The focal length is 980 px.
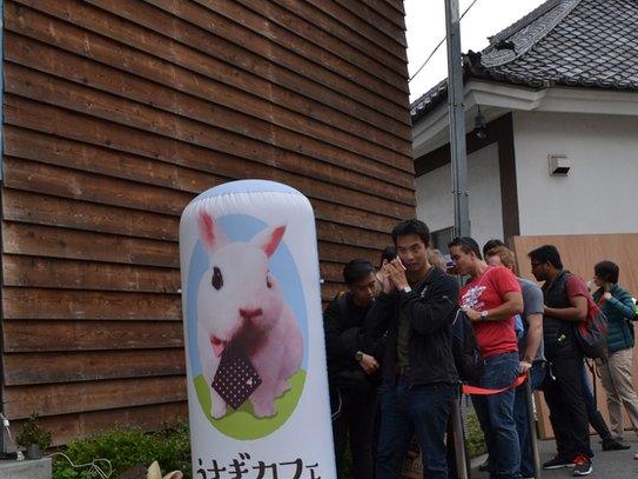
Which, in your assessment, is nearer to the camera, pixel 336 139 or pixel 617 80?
pixel 336 139

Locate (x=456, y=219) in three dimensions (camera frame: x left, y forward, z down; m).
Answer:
(-1.84, 13.30, -0.27)

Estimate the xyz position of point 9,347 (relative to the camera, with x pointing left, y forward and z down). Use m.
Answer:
(2.03, 6.36, 0.71)

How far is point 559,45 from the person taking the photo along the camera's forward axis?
17130 millimetres

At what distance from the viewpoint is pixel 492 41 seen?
20223mm

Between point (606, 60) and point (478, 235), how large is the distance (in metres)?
3.65

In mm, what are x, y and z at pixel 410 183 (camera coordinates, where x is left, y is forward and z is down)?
(-1201, 12984, -743)

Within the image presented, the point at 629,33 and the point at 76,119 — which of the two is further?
the point at 629,33

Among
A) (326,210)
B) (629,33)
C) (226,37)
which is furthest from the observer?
(629,33)

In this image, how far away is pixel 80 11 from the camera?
23.9 ft

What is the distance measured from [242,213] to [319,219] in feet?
15.3

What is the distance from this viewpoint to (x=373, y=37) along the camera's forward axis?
12285mm

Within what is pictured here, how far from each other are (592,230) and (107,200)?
10.1m

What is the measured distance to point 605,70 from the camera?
1605 cm

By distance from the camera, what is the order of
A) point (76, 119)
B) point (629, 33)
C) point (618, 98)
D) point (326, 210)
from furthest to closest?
point (629, 33)
point (618, 98)
point (326, 210)
point (76, 119)

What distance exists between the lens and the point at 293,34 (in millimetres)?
10305

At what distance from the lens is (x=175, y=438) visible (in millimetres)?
6952

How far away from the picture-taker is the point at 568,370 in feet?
28.6

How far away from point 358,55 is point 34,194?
6021 mm

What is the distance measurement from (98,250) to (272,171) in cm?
282

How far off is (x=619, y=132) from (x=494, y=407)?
975 centimetres

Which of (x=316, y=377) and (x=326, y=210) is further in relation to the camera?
(x=326, y=210)

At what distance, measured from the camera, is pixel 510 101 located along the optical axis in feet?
48.7
